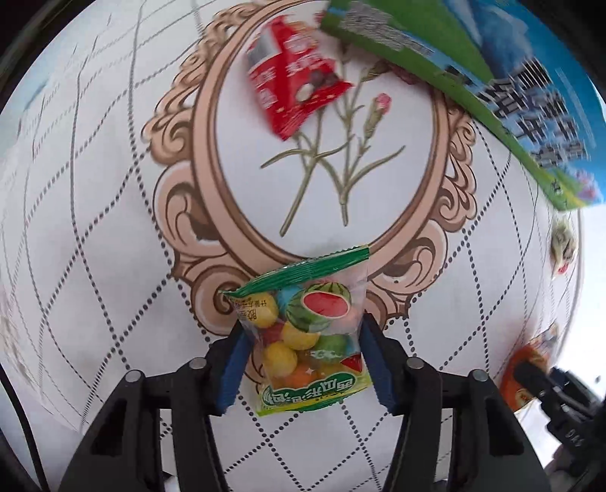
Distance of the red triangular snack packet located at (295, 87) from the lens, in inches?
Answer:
Estimated at 4.5 in.
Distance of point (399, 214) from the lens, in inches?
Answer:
Estimated at 5.2 in.
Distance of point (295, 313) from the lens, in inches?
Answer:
Estimated at 3.8 in.
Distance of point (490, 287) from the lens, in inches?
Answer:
Estimated at 5.8 in.
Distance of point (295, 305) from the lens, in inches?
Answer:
Estimated at 3.8 in.
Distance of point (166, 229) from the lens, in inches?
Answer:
Estimated at 4.3 in.
